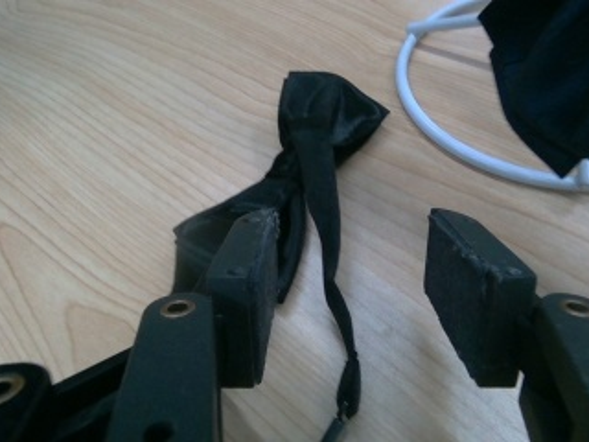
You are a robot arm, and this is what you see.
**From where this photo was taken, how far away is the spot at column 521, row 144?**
6.0 inches

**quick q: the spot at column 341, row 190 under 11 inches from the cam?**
yep

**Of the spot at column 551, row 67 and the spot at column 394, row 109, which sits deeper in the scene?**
the spot at column 394, row 109

